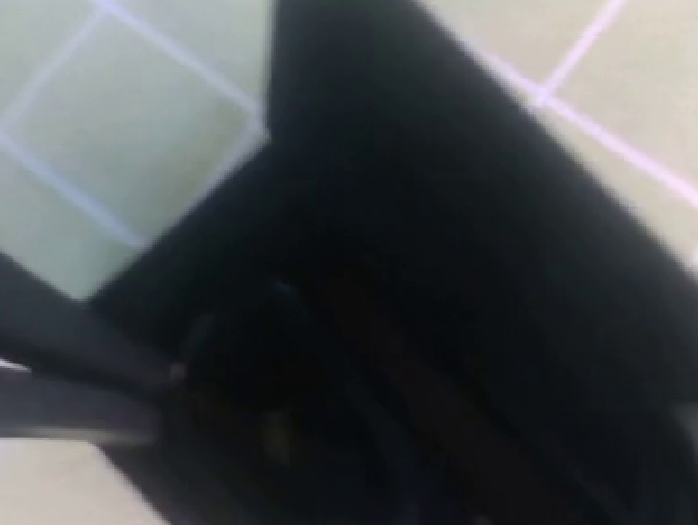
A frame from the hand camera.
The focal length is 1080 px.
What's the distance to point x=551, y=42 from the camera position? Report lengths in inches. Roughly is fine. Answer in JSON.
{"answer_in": 9}
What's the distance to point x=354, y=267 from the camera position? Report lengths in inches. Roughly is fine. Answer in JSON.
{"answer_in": 9}
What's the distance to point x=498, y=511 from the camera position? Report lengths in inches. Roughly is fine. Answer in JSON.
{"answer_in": 8}
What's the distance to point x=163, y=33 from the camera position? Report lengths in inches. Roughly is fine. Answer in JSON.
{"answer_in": 10}
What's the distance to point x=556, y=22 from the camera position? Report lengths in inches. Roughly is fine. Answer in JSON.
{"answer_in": 9}
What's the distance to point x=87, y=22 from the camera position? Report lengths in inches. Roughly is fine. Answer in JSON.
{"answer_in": 10}
